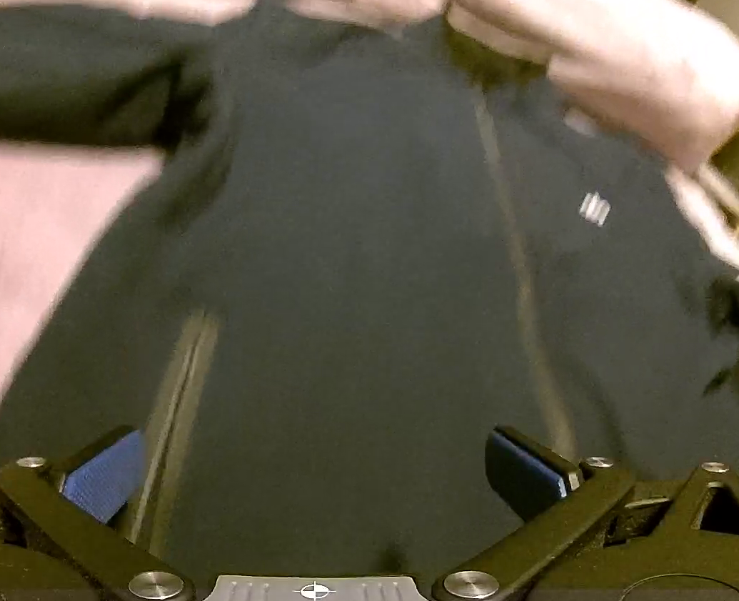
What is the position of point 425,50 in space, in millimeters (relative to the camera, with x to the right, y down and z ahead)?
(60, -245, 486)

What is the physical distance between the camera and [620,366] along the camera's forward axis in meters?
0.318

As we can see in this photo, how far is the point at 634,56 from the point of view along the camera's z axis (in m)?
0.620

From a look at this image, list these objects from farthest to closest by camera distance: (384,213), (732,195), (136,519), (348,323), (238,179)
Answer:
(732,195) → (384,213) → (238,179) → (348,323) → (136,519)

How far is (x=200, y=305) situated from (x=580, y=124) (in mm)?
503

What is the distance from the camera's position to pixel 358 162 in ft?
1.124

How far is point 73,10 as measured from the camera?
1.033 ft

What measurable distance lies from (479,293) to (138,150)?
0.221m

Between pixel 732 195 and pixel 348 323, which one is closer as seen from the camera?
pixel 348 323

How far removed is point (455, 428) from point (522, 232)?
193 mm

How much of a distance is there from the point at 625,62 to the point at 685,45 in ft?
0.430

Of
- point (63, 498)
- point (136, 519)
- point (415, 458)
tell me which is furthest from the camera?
point (415, 458)

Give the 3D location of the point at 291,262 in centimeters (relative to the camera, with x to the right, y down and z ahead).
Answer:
(-3.8, -1.9, 26.0)

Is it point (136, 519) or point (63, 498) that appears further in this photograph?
point (136, 519)

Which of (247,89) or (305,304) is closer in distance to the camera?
(305,304)

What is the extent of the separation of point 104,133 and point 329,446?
0.725ft

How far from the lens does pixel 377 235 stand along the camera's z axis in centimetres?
30.1

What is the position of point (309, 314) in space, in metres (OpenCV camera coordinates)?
(-0.027, 0.006, 0.244)

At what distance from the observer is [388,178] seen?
0.346 m

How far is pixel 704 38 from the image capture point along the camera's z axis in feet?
2.109

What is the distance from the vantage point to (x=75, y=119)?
0.863ft

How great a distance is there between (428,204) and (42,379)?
0.256 meters

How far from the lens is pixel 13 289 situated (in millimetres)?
203
